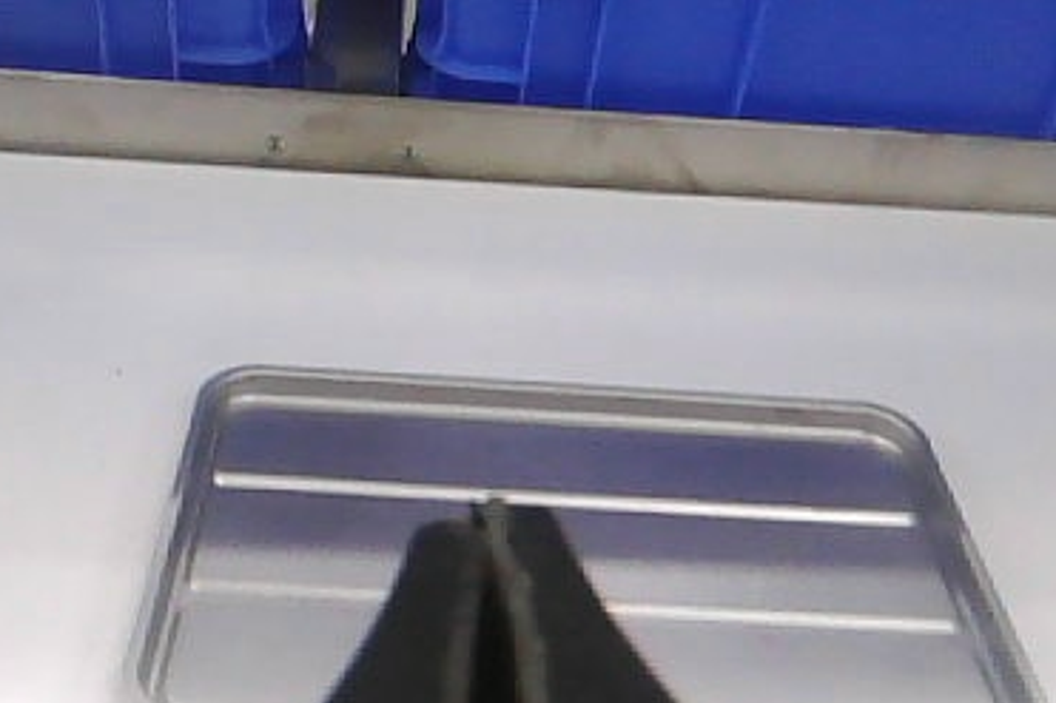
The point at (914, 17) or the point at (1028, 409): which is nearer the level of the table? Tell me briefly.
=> The point at (1028, 409) is lower.
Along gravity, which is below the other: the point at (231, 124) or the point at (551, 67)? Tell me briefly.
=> The point at (231, 124) is lower.
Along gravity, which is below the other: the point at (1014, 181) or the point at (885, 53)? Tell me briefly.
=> The point at (1014, 181) is lower.
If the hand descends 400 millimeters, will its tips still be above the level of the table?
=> No
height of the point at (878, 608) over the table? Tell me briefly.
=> It's 0 millimeters up.
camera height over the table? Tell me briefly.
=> It's 291 millimeters up.
